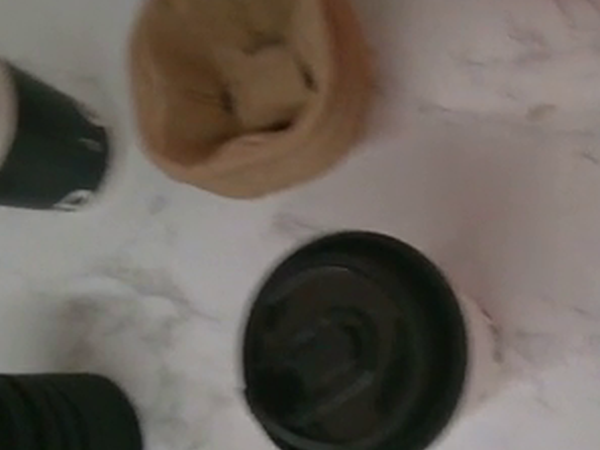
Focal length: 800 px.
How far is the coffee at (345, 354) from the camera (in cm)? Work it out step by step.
Real size ≈ 8.1 cm
Edges: (241, 354), (467, 354)
Size in pixels = 467 - 241 = 226 px
Distance from the camera = focal length * real size / size in pixels = 800 * 8.1 / 226 = 28.7 cm
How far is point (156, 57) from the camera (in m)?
0.38
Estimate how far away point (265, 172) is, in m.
0.36
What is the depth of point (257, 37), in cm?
39.5
